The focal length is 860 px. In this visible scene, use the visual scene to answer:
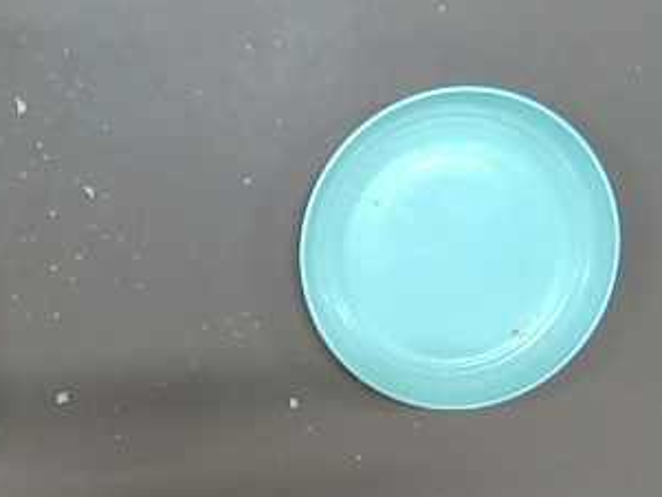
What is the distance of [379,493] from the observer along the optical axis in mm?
565

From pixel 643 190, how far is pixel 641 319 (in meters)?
0.08

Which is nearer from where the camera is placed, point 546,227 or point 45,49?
point 45,49

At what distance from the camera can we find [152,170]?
532 millimetres

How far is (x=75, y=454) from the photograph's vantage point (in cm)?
54.0

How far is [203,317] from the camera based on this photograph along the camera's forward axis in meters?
0.54

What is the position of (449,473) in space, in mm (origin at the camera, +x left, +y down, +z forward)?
(-80, 152, 569)

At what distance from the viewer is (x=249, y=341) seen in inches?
21.55

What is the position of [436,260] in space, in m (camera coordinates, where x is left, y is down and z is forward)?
(-0.066, 0.009, 0.550)

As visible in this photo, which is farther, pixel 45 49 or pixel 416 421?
pixel 416 421

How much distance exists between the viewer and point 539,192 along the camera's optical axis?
1.808 ft

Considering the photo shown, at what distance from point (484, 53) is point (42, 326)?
0.32 metres

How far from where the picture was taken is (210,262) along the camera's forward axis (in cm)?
54.0

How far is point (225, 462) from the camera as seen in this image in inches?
21.73

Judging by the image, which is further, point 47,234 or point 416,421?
point 416,421

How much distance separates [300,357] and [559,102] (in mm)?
227

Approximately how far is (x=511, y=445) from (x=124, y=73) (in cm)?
34.6

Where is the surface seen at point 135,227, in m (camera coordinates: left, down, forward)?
(0.123, -0.013, 0.534)

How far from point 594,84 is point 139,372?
1.109ft

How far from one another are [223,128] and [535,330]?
0.24m

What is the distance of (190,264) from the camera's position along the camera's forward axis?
539 mm
